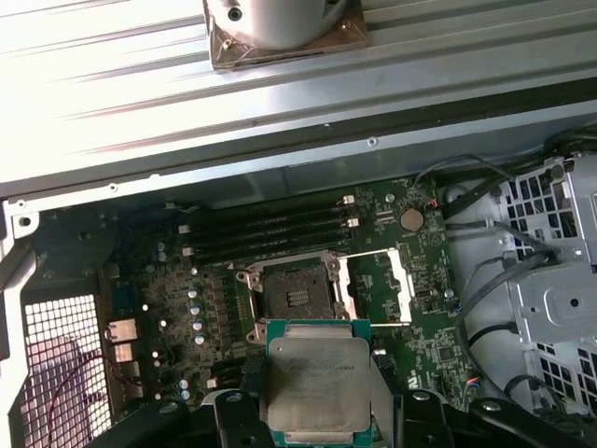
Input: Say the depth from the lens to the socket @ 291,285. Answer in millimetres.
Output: 332 mm
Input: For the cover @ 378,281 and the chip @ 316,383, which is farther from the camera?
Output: the cover
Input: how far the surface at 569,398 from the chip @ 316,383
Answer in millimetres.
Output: 268 mm
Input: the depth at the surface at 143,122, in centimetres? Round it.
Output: 37 cm
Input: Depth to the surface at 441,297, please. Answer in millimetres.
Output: 331 mm
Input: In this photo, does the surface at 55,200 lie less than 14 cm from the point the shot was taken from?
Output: no
